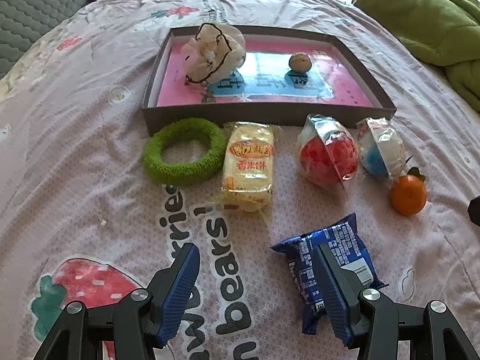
In camera-relative terms, what left/right, up/down and forward/back movement carries the blue-white wrapped ball seen at (x=380, y=149) to the position of the red wrapped ball seen at (x=327, y=155)? In mm, please. Count left and up and forward as positive. Format: JSON -> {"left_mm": 60, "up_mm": -10, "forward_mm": -27}
The blue snack packet is the target. Does the small brown fruit seen at (x=300, y=62) need to go farther from the camera or closer to it to reach it? Answer with one word. Format: JSON -> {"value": "closer"}
To get the orange seen at (x=407, y=195) over to the yellow snack pack, would it have to go right or left in the image? Format: JSON -> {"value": "left"}
To be horizontally centred in the wrist-camera photo, does the blue snack packet need to move right or left? Format: JSON -> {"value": "left"}
